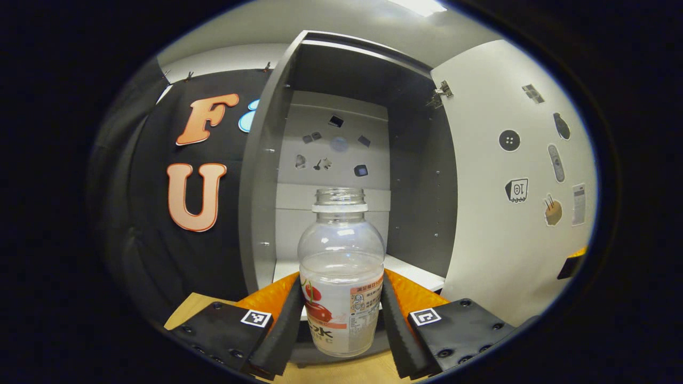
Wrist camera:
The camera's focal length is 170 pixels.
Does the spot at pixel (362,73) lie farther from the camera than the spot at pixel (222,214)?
no
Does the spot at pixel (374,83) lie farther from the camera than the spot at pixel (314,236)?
yes
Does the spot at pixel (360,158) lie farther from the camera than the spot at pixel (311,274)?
yes
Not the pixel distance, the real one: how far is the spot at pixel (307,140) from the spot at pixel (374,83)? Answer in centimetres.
29.5 cm
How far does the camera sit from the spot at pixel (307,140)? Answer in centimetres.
47.9 cm
